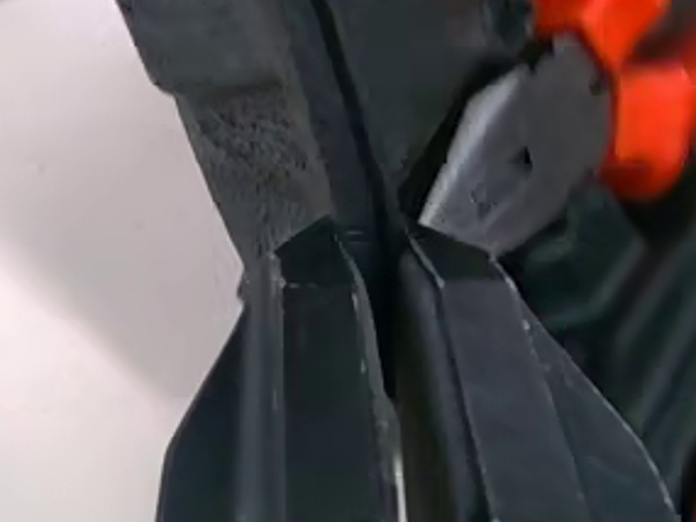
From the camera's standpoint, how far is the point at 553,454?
0.07 m

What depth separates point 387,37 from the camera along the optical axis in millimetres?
106

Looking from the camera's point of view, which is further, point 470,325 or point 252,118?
point 252,118

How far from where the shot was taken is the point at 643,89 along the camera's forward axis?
0.468ft

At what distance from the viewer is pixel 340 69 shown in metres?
0.10

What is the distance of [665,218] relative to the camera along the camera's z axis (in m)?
0.15

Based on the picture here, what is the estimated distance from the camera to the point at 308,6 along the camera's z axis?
9.6cm

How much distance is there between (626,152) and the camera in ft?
0.47

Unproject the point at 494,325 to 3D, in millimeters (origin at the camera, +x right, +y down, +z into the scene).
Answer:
(11, 5, 76)

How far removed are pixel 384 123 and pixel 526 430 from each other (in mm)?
47

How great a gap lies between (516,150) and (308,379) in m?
0.06

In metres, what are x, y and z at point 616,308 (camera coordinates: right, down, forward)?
(0.037, 0.006, 0.135)

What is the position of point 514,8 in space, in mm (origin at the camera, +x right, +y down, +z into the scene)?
(22, -33, 126)

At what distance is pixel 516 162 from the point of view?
12.2 cm

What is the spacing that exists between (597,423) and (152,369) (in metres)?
0.11

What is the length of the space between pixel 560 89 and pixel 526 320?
0.194ft

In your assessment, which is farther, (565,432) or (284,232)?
(284,232)

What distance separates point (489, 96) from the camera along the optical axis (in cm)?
11.9

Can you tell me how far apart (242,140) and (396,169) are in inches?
0.68

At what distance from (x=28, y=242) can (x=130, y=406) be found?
0.05m
